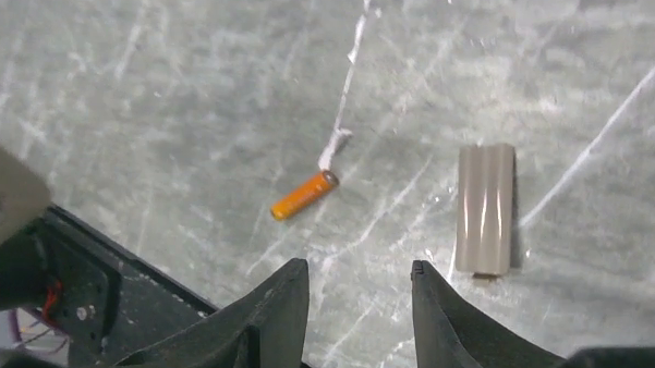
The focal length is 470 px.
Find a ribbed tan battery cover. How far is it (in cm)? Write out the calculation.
Location: (483, 210)
Opposite edges: (482, 273), (487, 146)
Span in pixels = √((487 − 482)² + (273 − 146)²) = 127 px
Physical span ≈ 5.6 cm
Distance = focal length × physical span / span in pixels = 470 × 5.6 / 127 = 20.7 cm
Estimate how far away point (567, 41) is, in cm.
19.0
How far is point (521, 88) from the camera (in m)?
0.200
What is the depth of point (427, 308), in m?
0.100
